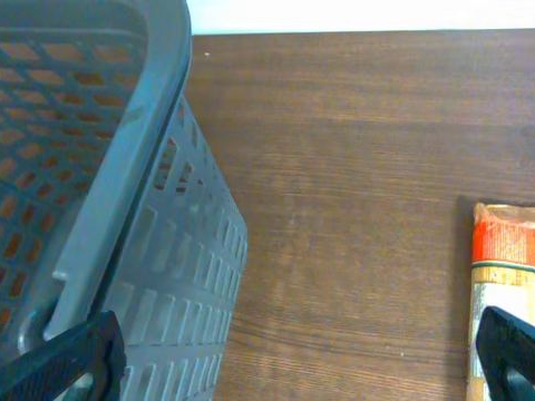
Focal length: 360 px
To be aimed dead at the grey basket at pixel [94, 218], I should move in my camera view up.
The forward offset of the grey basket from the gripper's fingertips along the tool axis is 0.036 m.
Measured sideways from the fingers, the position of the grey basket is 0.069 m to the left.
